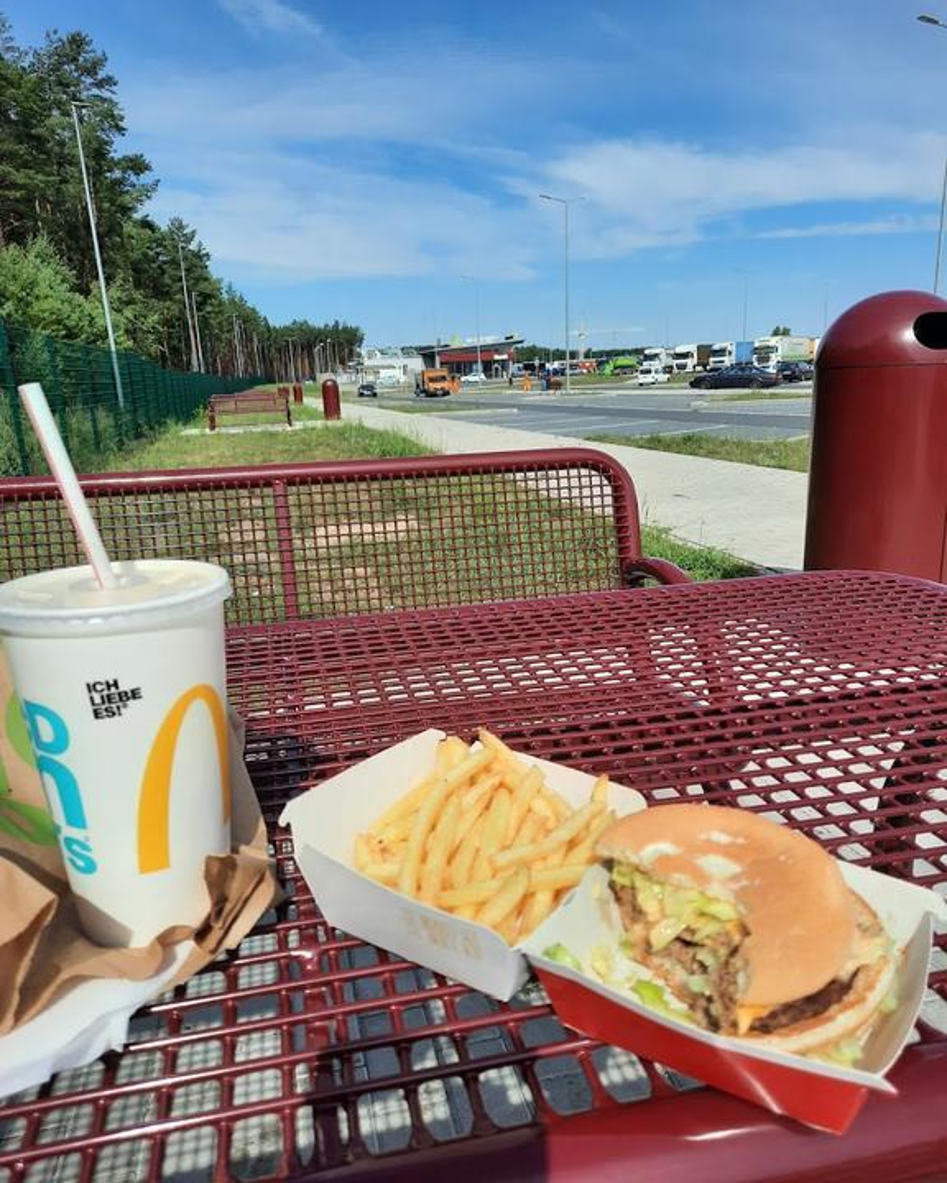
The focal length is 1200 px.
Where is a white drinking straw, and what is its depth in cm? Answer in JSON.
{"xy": [68, 482], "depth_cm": 41.9}
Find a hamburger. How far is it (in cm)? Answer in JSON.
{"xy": [748, 927], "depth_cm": 40.2}
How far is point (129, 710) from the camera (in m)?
0.407
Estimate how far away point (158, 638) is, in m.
0.408
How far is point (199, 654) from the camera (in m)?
0.414
